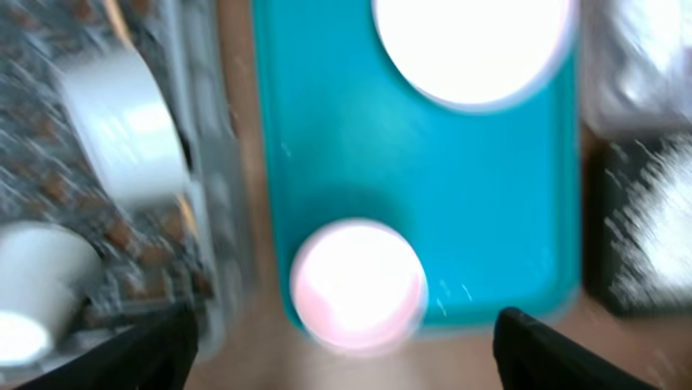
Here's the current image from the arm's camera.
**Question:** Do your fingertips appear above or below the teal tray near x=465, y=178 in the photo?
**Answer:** Below

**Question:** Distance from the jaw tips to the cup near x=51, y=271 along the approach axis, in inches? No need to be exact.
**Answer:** 6 inches

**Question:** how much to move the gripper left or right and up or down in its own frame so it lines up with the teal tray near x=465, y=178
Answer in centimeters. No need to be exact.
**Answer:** 12 centimeters to the right, 7 centimeters down

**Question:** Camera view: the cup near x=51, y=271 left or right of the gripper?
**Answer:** Left

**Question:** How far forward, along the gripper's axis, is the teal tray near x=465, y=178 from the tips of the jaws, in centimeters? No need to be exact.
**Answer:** 26 centimeters

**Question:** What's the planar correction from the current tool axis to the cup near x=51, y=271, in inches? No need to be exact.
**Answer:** 9 inches to the left, 4 inches down

